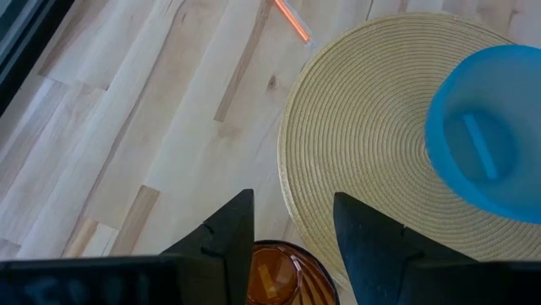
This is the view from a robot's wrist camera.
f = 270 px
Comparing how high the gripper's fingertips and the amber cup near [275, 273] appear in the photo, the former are higher.
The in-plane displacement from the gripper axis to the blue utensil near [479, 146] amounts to 22.6 cm right and 4.1 cm down.
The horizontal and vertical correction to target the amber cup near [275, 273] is 0.8 cm left and 14.9 cm down.
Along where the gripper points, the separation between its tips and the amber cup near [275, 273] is 12.0 cm.
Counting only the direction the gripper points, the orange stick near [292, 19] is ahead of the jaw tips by 28.4 cm.
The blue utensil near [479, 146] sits 30.4 cm from the gripper's fingertips.
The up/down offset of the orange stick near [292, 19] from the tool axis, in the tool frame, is 9.8 cm up.
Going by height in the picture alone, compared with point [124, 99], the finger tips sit lower.
